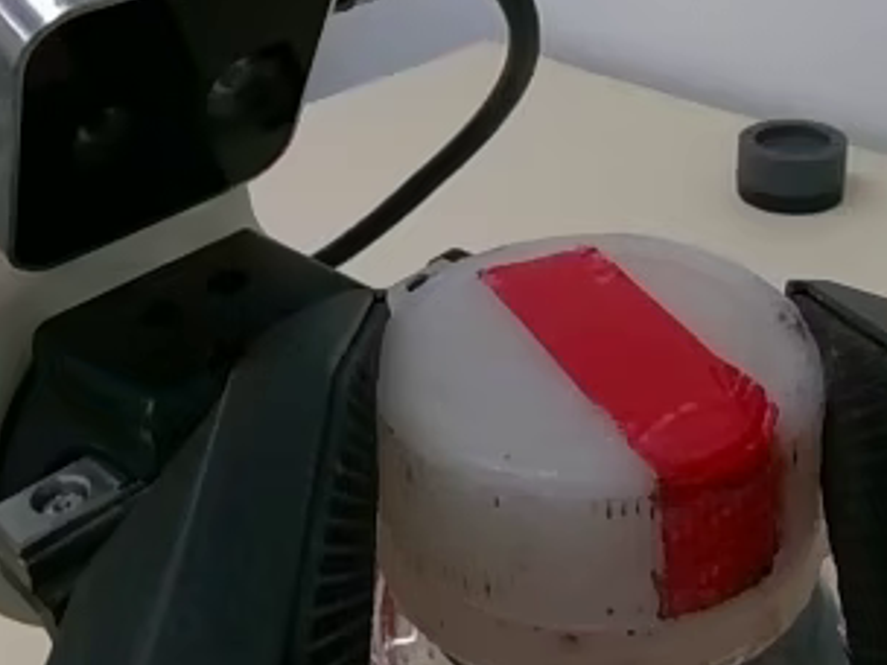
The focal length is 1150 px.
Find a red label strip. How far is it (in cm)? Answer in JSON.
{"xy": [692, 412], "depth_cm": 8.4}
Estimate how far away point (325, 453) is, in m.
0.07
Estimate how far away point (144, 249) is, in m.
0.17
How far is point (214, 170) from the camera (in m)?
0.15
